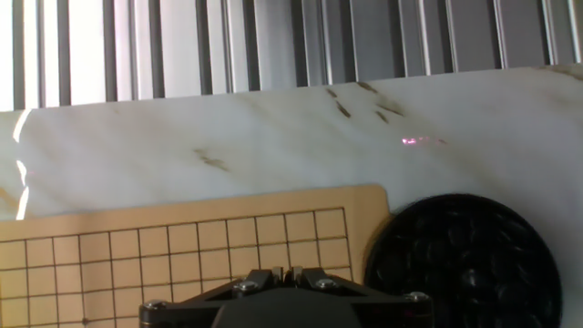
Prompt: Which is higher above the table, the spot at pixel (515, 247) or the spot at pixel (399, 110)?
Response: the spot at pixel (515, 247)

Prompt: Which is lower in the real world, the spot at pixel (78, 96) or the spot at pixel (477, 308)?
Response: the spot at pixel (78, 96)

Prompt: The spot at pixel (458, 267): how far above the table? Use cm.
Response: approximately 3.5 centimetres

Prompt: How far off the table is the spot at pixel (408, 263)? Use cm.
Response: approximately 4.0 centimetres

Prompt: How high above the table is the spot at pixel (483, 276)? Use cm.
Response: approximately 3.7 centimetres

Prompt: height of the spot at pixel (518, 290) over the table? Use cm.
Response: approximately 3.9 centimetres

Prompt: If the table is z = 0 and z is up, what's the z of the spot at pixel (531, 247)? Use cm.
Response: approximately 4.4 centimetres

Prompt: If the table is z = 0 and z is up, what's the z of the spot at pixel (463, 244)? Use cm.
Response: approximately 3.6 centimetres

